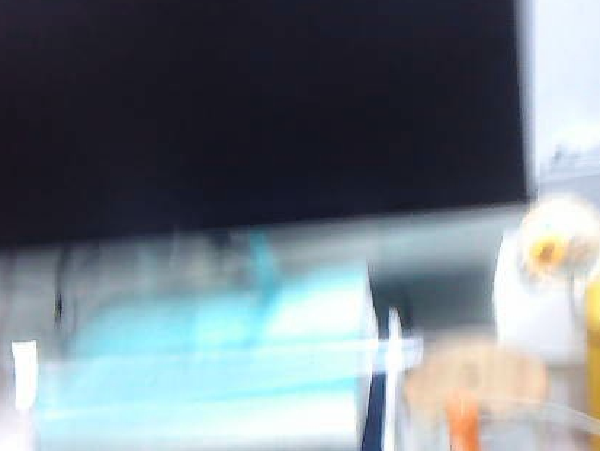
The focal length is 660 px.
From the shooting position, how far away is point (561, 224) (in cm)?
48.8

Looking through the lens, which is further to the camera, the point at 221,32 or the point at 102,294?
the point at 102,294

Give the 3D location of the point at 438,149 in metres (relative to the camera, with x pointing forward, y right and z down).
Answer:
(0.487, 0.102, -0.056)

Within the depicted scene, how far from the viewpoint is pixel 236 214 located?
512mm

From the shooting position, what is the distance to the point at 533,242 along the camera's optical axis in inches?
19.30

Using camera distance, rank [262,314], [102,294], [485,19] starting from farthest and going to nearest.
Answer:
[102,294] > [262,314] > [485,19]

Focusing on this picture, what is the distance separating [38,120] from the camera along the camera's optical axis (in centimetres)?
50.9

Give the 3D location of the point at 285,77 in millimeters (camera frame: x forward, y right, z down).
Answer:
(483, -10, -105)

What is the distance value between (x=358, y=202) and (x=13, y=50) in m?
0.273

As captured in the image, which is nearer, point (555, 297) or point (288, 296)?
point (555, 297)

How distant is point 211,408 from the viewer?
48.9 cm

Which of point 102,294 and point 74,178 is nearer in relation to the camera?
point 74,178

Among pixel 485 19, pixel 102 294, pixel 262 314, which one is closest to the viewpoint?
pixel 485 19

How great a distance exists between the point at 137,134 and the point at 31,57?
9.1 cm

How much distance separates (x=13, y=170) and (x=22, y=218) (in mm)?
38

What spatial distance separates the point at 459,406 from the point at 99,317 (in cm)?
38.3

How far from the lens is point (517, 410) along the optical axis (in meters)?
0.422

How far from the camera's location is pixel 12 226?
1.747ft

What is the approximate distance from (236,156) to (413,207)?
0.456ft

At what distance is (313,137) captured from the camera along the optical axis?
0.492m

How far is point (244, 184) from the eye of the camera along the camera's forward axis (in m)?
0.506

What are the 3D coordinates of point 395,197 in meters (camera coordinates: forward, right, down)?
(0.499, 0.073, -0.021)

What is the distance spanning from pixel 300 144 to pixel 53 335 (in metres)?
0.407
